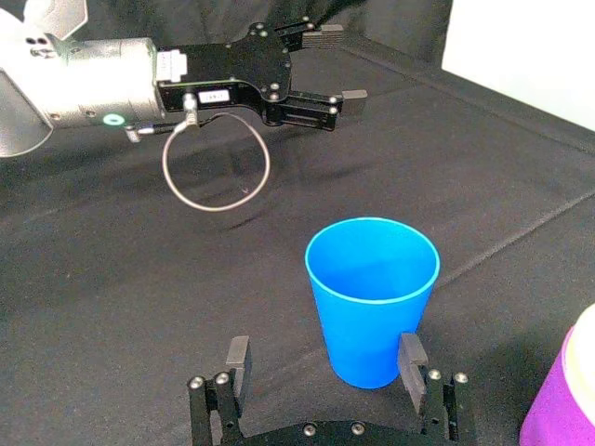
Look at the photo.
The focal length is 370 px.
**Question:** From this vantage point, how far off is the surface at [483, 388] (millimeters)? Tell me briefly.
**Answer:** 209 millimeters.

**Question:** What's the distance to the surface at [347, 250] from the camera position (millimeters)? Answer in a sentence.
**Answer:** It's roughly 208 millimeters from the lens.

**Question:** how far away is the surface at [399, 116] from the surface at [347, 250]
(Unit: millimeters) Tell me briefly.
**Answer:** Best guess: 295 millimeters.

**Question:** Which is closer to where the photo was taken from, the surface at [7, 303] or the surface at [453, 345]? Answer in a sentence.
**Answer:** The closer one is the surface at [453, 345].

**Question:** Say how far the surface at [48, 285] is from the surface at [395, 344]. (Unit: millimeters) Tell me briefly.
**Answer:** roughly 273 millimeters

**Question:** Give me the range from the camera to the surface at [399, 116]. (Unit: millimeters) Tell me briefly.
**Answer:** 445 millimeters.

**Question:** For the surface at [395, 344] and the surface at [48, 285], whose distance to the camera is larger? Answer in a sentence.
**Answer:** The surface at [48, 285] is the farther one.

